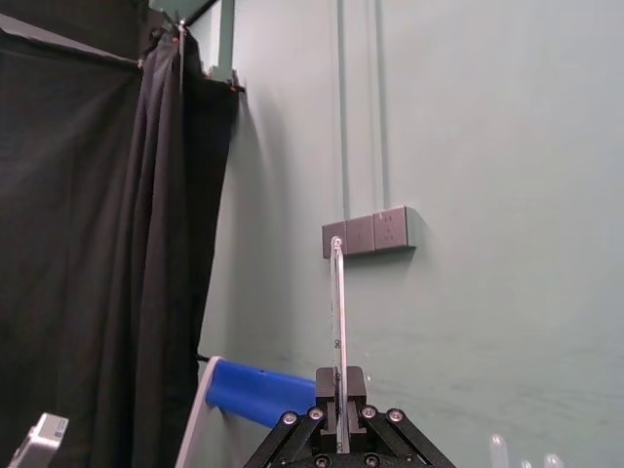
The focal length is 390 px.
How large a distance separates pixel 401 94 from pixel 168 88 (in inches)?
26.36

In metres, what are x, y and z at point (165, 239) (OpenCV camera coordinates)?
(-0.402, -0.002, 1.024)

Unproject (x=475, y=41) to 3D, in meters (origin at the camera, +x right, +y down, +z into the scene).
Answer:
(0.323, -0.403, 0.771)

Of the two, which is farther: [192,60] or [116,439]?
[192,60]

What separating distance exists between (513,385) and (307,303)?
567 mm

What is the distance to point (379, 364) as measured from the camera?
0.872 m

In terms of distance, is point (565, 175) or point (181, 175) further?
point (181, 175)

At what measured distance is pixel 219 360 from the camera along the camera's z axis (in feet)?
2.159

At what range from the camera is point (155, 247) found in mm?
1015

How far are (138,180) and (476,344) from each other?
1.003 m

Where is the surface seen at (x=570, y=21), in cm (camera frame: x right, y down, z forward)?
(43.1, -36.9, 64.4)

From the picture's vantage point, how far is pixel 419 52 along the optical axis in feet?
2.863

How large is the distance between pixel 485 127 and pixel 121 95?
117.4 cm

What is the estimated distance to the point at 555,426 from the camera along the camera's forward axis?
1.968 ft

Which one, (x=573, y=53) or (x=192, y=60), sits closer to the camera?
(x=573, y=53)

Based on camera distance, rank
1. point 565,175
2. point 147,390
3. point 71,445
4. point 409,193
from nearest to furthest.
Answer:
1. point 565,175
2. point 409,193
3. point 147,390
4. point 71,445

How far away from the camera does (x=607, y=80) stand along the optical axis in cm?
59.7

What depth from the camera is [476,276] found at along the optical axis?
28.56 inches

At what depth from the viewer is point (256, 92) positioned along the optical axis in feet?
4.630

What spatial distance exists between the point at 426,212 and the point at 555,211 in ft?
0.814

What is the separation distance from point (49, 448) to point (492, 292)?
672 millimetres

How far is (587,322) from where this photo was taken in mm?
584

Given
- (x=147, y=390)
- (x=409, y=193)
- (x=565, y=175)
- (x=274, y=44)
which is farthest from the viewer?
(x=274, y=44)
